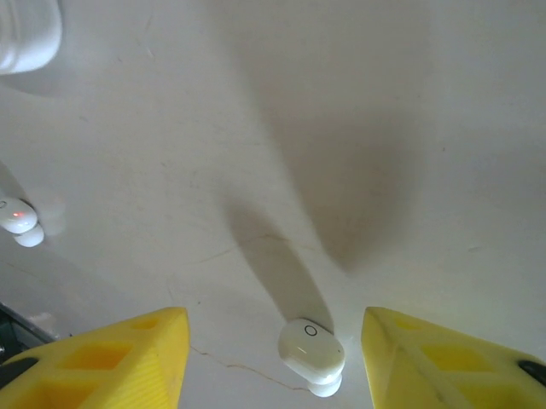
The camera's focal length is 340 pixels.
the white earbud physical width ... 17 mm.
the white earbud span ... 25 mm.
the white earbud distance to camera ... 105 mm.
